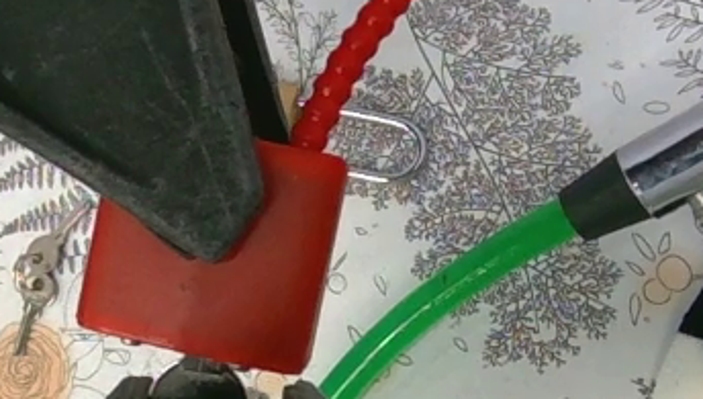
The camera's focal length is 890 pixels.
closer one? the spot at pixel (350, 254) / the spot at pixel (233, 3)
The spot at pixel (233, 3).
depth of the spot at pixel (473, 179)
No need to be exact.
0.30 meters.
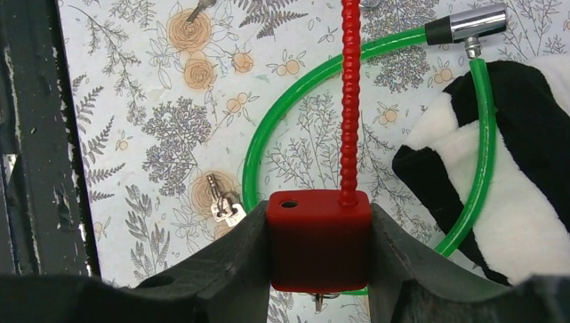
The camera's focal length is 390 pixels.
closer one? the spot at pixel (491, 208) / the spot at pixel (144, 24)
The spot at pixel (491, 208).
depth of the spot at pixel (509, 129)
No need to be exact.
0.27 meters.
